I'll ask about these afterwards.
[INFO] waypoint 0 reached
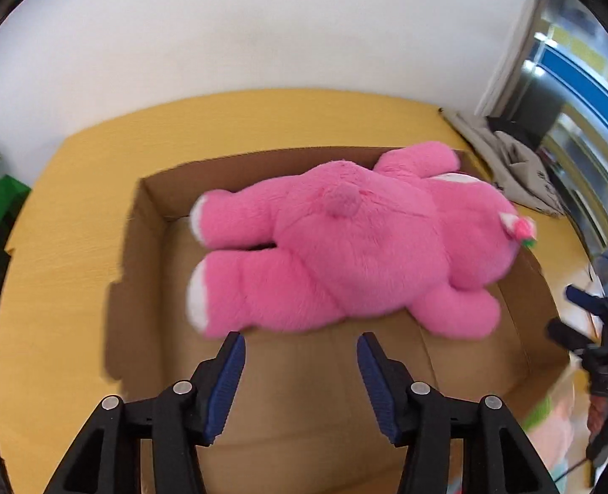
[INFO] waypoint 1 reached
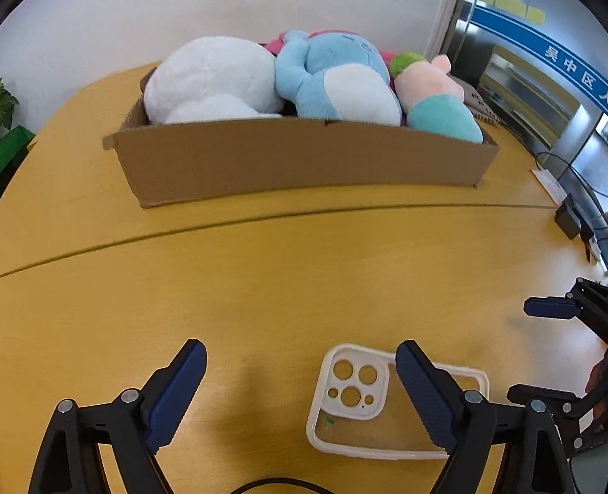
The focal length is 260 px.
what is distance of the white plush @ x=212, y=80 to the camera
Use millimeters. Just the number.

190

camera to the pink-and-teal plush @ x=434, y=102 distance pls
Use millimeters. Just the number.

258

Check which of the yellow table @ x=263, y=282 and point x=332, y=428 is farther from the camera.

yellow table @ x=263, y=282

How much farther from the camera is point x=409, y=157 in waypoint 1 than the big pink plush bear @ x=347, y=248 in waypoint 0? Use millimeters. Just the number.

71

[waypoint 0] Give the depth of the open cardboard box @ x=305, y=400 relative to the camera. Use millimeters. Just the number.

202

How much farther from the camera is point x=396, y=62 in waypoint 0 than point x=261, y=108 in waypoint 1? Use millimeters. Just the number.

306

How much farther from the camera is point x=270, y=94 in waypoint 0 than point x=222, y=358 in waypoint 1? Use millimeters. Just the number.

391

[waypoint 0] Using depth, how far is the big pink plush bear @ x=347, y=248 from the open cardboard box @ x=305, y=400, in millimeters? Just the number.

140

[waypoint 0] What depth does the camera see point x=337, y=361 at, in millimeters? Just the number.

225

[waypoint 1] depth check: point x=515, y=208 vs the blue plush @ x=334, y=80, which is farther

point x=515, y=208

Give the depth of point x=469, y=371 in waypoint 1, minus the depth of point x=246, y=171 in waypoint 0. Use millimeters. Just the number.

-109

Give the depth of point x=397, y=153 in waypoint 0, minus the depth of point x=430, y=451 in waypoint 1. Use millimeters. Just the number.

153

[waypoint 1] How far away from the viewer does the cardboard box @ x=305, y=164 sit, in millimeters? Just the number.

231

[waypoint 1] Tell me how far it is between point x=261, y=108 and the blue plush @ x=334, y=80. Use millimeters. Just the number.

79

